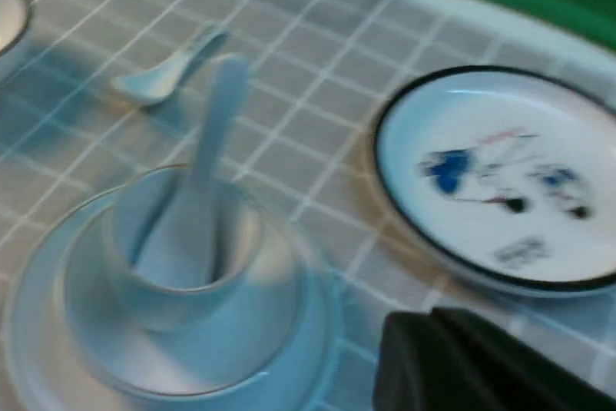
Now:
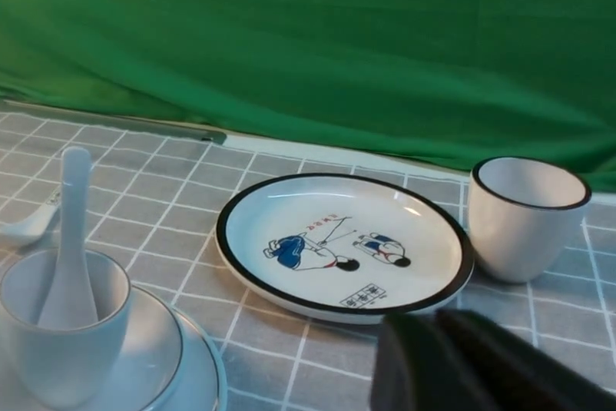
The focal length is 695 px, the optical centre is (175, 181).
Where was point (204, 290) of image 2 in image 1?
[337, 203]
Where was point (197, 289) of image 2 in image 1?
[330, 199]
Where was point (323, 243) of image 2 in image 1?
[493, 167]
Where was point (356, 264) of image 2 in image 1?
[523, 205]
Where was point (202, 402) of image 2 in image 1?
[315, 358]
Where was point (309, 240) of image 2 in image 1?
[477, 159]
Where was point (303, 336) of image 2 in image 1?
[437, 289]
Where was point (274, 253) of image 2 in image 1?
[428, 171]
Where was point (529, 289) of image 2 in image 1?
out of view
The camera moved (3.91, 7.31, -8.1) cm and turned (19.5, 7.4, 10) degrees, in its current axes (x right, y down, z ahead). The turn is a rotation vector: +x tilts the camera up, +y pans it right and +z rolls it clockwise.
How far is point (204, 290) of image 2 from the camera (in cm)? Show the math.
Match in image 1: (337, 203)
Lens distortion: small
Without the rotation = (337, 203) rotated by (-19.5, -7.4, -10) degrees = (274, 425)
Parallax in y = 425 - 290 = 135 px
Pixels from centre = 425 - 181 = 244 px
Depth = (focal length × move down - pixels from centre × move ahead) / parallax = (695 × 7.31 - 244 × (-8.1)) / 135 = (5080.45 - (-1976.4)) / 135 = 7056.85 / 135 = 52.3 cm
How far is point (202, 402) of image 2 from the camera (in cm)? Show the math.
Match in image 1: (315, 358)
Lens distortion: small
Without the rotation = (315, 358) rotated by (-19.5, -7.4, -10) degrees = (292, 612)
Parallax in y = 612 - 402 = 210 px
Pixels from centre = 612 - 181 = 431 px
Depth = (focal length × move down - pixels from centre × move ahead) / parallax = (695 × 7.31 - 431 × (-8.1)) / 210 = (5080.45 - (-3491.1)) / 210 = 8571.55 / 210 = 40.8 cm
